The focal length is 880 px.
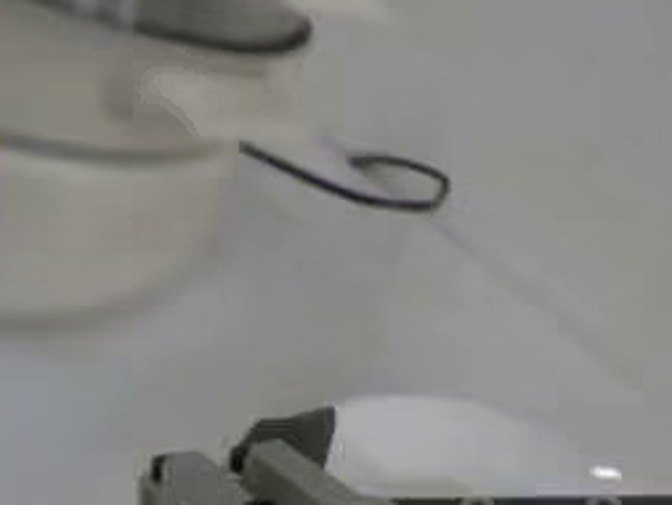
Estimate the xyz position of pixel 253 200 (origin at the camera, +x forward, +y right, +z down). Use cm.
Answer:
(55.8, -4.8, -3.3)

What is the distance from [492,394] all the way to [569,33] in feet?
0.881

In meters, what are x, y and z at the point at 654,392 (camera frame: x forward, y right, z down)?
(0.623, 0.236, 0.104)

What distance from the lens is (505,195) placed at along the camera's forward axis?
2.189ft

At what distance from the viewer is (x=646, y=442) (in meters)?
0.625

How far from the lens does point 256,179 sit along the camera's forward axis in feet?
1.895

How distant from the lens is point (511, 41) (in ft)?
2.130

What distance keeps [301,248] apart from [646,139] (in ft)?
0.847

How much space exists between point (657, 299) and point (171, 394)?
36.8cm

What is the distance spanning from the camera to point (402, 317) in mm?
576

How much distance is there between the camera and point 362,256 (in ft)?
1.962

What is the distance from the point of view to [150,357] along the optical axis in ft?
1.364

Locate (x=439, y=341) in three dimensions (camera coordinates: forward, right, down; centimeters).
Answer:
(58.6, 7.1, 5.9)

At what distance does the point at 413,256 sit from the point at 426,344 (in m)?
0.090

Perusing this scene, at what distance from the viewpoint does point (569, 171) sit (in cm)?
63.6

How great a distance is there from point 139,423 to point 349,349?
15.7 cm

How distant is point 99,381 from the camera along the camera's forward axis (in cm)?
39.1

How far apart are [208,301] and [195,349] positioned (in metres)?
0.037
